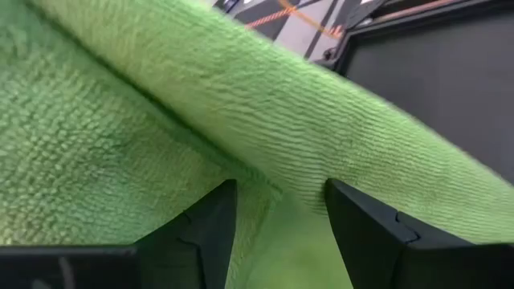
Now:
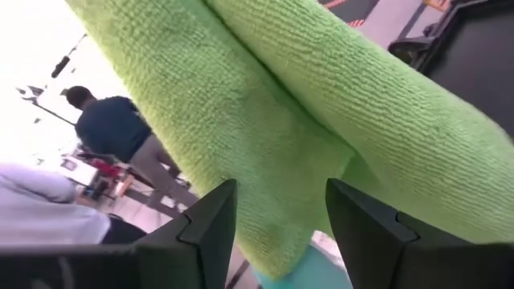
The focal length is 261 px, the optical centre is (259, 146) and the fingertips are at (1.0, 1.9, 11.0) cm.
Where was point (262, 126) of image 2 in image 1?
[158, 175]
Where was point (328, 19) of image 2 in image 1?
[230, 29]
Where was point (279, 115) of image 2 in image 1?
[181, 157]
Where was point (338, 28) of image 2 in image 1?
[243, 40]
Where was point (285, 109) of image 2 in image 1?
[189, 149]
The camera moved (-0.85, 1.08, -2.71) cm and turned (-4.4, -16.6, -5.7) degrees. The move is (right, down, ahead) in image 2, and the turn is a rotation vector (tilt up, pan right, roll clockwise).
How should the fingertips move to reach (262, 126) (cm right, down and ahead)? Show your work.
Same point in image 1: (158, 175)
Lens distortion: small
With the camera's turn undone = (158, 175) rotated by (4.4, 16.6, 5.7) degrees = (237, 148)
Shift in x = 237 − 262 = -25 px
Pixels from centre = 237 − 259 = -22 px
Depth = (focal length × move right − pixels from centre × move ahead) ÷ shift = (261 × (-0.85) − (-22) × (-2.71)) ÷ (-25) = (-221.85 − 59.62) ÷ (-25) = -281.47 ÷ (-25) = 11.3 cm
Right of the camera = (x − centre x) × depth ÷ focal length = (262 − 259) × 11.3 ÷ 261 = 0.1 cm
Down from the camera = (y − centre y) × depth ÷ focal length = (126 − 146) × 11.3 ÷ 261 = -0.9 cm
From the fingertips = (right, down, depth) − fingertips = (0.1, -0.9, 11.3) − (1.0, 1.9, 11.0) = (-0.9, -2.8, 0.3) cm
Would closing now pinch that exact spot? no
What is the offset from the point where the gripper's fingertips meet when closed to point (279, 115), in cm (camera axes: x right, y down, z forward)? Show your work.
Same point in image 1: (181, 157)
Lens distortion: small
With the camera's turn undone = (181, 157) rotated by (4.4, 16.6, 5.7) degrees = (259, 133)
Shift in x = 259 − 279 = -20 px
Pixels from centre = 259 − 259 = 0 px
Depth = (focal length × move right − pixels from centre × move ahead) ÷ shift = (261 × (-0.85) − 0 × (-2.71)) ÷ (-20) = (-221.85 − 0) ÷ (-20) = -221.85 ÷ (-20) = 11.1 cm
Right of the camera = (x − centre x) × depth ÷ focal length = (279 − 259) × 11.1 ÷ 261 = 0.9 cm
Down from the camera = (y − centre y) × depth ÷ focal length = (115 − 146) × 11.1 ÷ 261 = -1.3 cm
From the fingertips = (right, down, depth) − fingertips = (0.9, -1.3, 11.1) − (1.0, 1.9, 11.0) = (-0.1, -3.2, 0.1) cm
Would closing now pinch that exact spot? no
